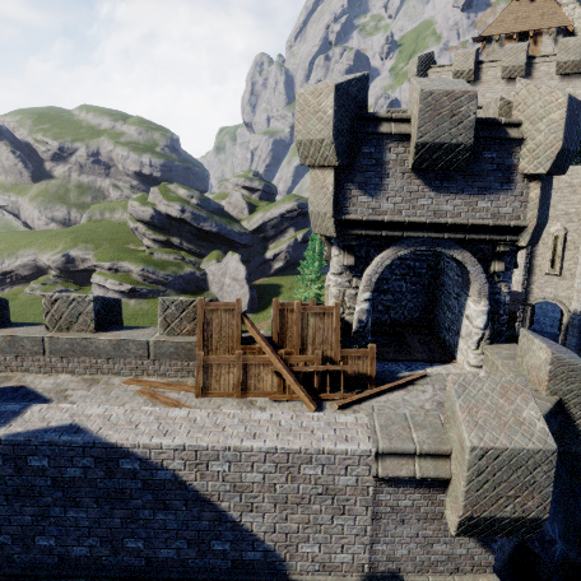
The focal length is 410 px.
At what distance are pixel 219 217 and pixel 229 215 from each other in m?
3.90

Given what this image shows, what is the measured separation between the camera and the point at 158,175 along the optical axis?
81211 mm

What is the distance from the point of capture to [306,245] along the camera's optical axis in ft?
231

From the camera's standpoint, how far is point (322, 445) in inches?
274

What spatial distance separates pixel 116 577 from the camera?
818 centimetres

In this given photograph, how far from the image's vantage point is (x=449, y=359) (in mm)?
12244

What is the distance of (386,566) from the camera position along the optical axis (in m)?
7.48

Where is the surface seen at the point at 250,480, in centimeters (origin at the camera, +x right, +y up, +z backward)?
(-62, -311, -723)

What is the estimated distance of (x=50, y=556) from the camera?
7962mm

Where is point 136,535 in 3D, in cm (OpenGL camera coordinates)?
(-254, -410, -770)

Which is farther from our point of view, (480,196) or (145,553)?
(480,196)

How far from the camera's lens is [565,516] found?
29.2 feet

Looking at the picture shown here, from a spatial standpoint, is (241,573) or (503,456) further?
(241,573)

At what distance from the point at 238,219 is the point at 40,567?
6512cm

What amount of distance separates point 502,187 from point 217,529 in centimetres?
937

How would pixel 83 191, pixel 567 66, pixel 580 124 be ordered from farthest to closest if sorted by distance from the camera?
pixel 83 191 > pixel 567 66 > pixel 580 124

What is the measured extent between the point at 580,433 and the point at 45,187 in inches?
3614

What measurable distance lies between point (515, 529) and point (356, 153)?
797 cm

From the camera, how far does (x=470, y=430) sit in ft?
20.4

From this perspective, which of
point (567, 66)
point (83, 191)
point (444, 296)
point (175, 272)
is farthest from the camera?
point (83, 191)

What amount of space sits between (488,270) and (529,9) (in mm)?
33442

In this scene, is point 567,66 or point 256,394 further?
point 567,66

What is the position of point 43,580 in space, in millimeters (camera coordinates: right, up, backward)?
(-4258, -5023, -8255)
